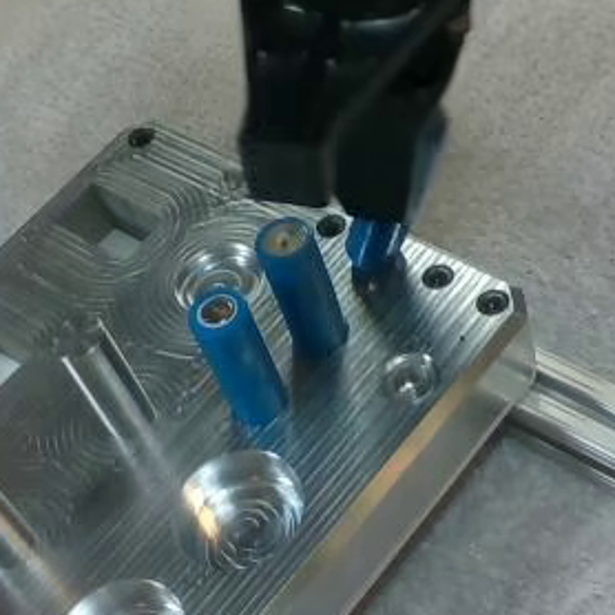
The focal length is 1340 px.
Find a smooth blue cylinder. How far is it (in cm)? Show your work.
Position in the image: (290, 259)
Endpoints: (277, 297), (330, 276)
Apparent size = sqrt((330 - 277)**2 + (297 - 276)**2) = 57 px
Actual size ~ 1.8 cm
Distance from the camera = focal length * actual size / apparent size = 1340 * 1.8 / 57 = 42.3 cm
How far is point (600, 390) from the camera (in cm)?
44.1
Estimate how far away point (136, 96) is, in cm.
61.5
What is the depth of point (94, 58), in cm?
63.8
